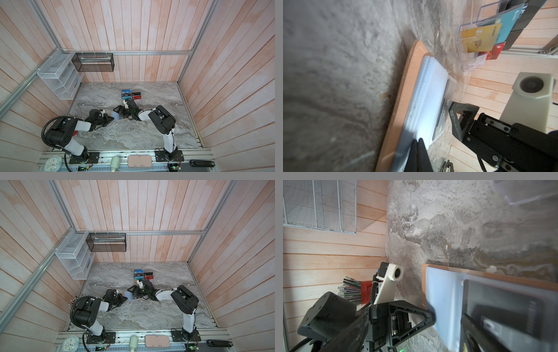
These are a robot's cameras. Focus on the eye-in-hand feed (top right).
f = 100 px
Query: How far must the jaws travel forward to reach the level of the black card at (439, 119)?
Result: 4.8 centimeters.
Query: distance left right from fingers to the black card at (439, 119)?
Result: Right by 3.4 centimeters.
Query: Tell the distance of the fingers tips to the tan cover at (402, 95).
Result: 5.6 centimeters.
